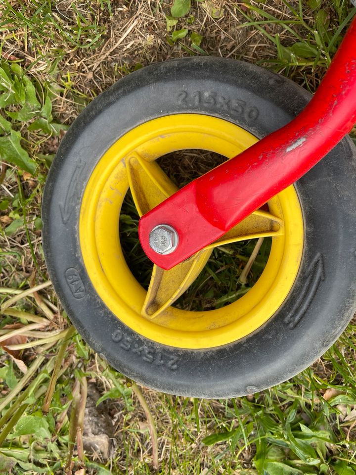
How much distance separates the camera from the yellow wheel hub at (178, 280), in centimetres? 41.4 centimetres
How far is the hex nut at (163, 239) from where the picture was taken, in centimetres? 36.8 centimetres
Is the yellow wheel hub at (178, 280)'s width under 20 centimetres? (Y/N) Y
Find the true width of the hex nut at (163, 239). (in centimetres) 1.7 centimetres
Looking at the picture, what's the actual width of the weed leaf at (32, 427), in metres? 0.013 metres
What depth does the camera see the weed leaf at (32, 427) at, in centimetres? 47.0 centimetres
